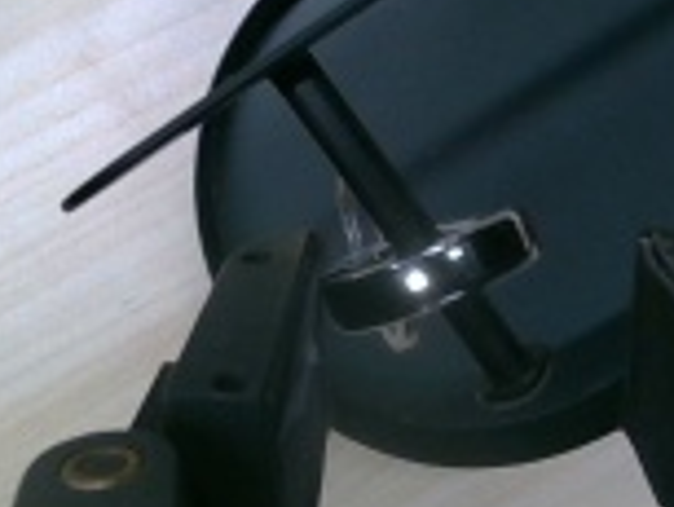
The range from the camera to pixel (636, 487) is 29.0 centimetres.
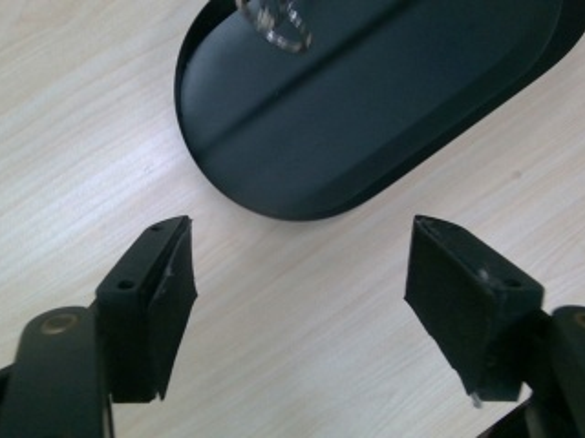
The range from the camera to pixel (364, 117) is 27.5 centimetres.
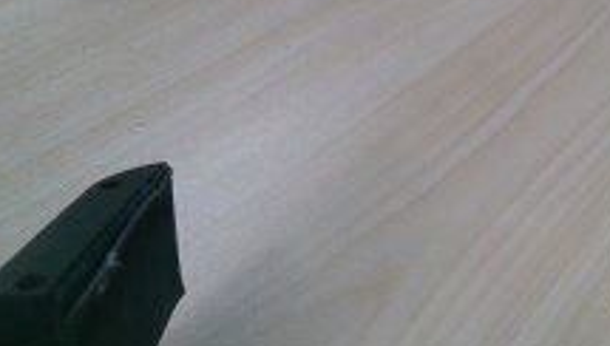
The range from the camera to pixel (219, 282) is 14.2 centimetres.
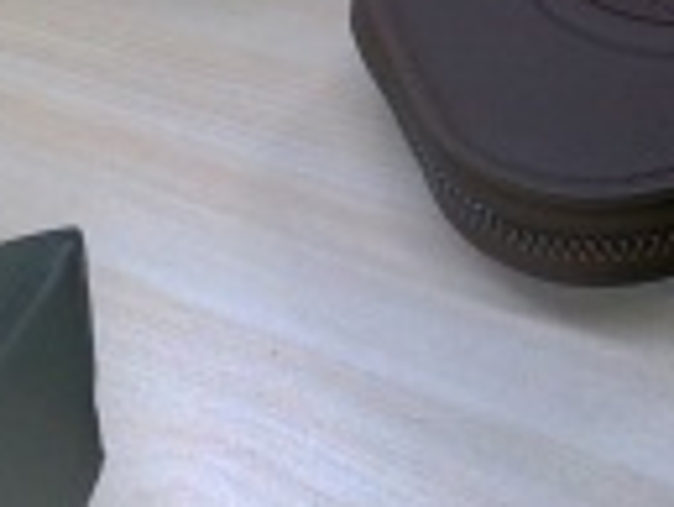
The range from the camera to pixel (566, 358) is 17.8 centimetres.
